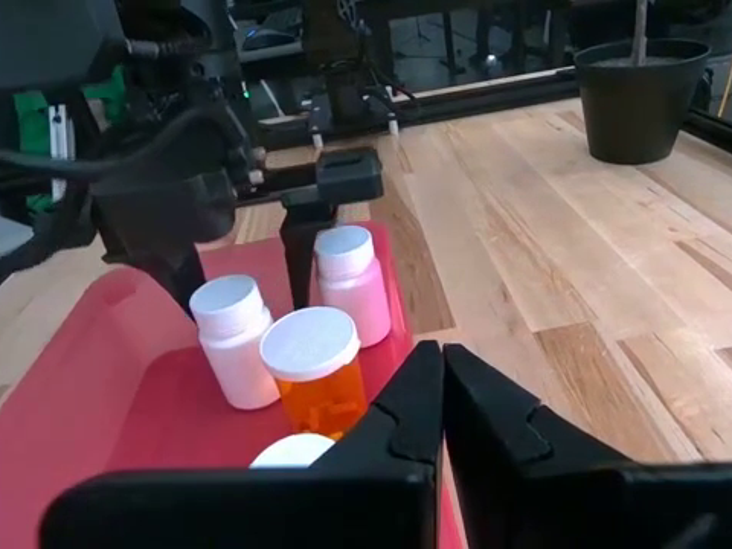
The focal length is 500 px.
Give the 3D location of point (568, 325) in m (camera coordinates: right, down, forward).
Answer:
(0.129, 0.033, 0.306)

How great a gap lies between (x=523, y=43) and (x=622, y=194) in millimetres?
3233

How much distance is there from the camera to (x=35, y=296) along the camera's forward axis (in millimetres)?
472

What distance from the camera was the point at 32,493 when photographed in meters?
0.232

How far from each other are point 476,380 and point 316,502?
0.171ft

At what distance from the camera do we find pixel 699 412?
23.4cm

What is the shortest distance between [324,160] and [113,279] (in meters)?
0.164

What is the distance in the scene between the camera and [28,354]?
1.286 feet

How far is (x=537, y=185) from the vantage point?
0.486 metres

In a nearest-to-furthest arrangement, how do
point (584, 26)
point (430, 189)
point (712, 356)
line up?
point (712, 356) → point (430, 189) → point (584, 26)

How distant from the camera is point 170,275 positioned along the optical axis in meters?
0.285

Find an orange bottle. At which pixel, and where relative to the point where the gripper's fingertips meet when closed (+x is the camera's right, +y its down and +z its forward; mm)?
(317, 366), offset (-39, 21, 111)

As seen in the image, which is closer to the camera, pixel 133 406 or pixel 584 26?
pixel 133 406

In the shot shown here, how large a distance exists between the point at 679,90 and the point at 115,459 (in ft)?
1.751

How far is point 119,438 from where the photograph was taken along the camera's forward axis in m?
0.295

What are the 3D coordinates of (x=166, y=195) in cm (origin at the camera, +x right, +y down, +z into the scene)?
(-8.2, -3.3, 21.1)

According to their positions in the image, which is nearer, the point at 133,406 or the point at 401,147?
the point at 133,406

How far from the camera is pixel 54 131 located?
686mm
